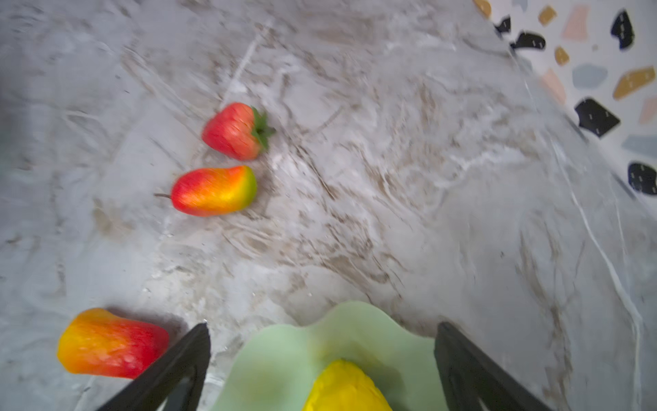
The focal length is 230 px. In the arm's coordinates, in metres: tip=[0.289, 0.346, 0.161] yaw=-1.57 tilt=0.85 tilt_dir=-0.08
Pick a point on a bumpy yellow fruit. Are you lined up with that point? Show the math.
Bumpy yellow fruit: at (343, 390)
Where the gripper would land if lowered straight down: (307, 313)
Offset right in the image ≈ 0.023 m
Offset up in the image ≈ -0.042 m
Image right, in the arm's axes = (cos(yaw), sin(yaw)) = (cos(-1.57), sin(-1.57)) = (0.001, -1.000)
Image up, in the arm's axes = (-sin(yaw), cos(yaw)) = (1.000, 0.001)
Move = offset right * image right + offset up * image up = 0.023 * (0.001, -1.000) + (-0.042) * (1.000, 0.001) = (-0.042, -0.023) m
Goal = tip + move = (0.289, 0.346) + (-0.042, -0.023) = (0.247, 0.323) m
Length of the move = sqrt((-0.042)^2 + (-0.023)^2) = 0.048 m
Lined up (within 0.02 m)? 0.048 >= 0.02, so no
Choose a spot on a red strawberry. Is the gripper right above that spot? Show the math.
Red strawberry: at (236, 133)
Where the gripper would land if lowered straight down: (307, 313)
Offset right in the image ≈ -0.076 m
Offset up in the image ≈ 0.157 m
Image right, in the arm's axes = (cos(yaw), sin(yaw)) = (cos(-1.57), sin(-1.57)) = (0.001, -1.000)
Image up, in the arm's axes = (-sin(yaw), cos(yaw)) = (1.000, 0.001)
Move = offset right * image right + offset up * image up = -0.076 * (0.001, -1.000) + 0.157 * (1.000, 0.001) = (0.157, 0.076) m
Goal = tip + move = (0.289, 0.346) + (0.157, 0.076) = (0.446, 0.422) m
Length of the move = sqrt(0.157^2 + 0.076^2) = 0.174 m
Lined up (within 0.02 m)? 0.174 >= 0.02, so no
